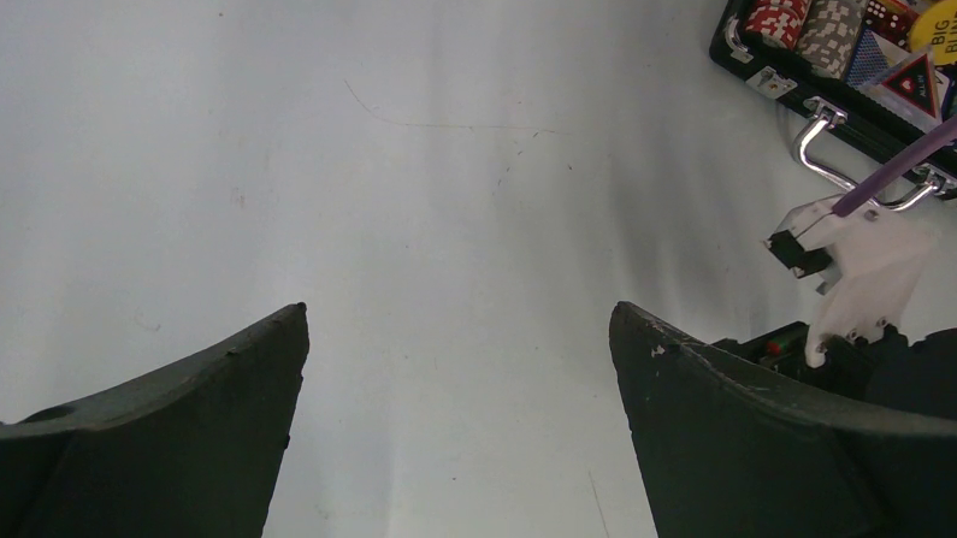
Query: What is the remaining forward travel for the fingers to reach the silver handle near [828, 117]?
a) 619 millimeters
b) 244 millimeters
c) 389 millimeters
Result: b
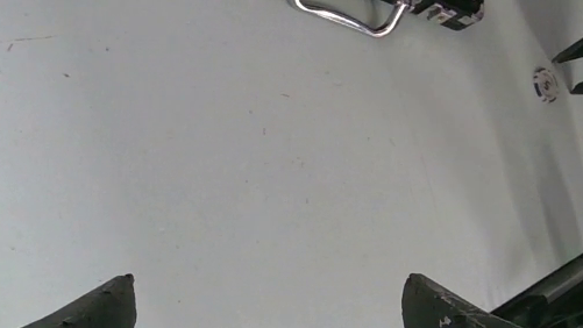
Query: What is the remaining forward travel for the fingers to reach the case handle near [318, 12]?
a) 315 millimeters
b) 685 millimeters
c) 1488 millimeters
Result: a
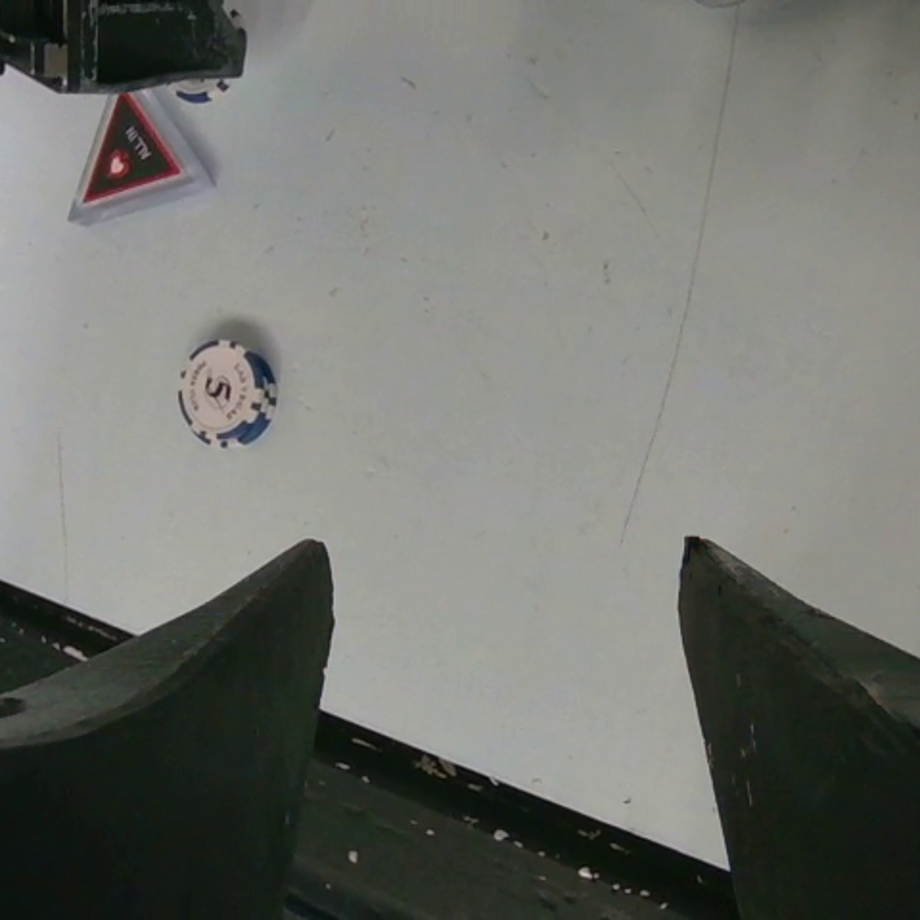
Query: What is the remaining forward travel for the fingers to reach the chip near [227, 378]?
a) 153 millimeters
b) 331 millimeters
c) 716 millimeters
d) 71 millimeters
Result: a
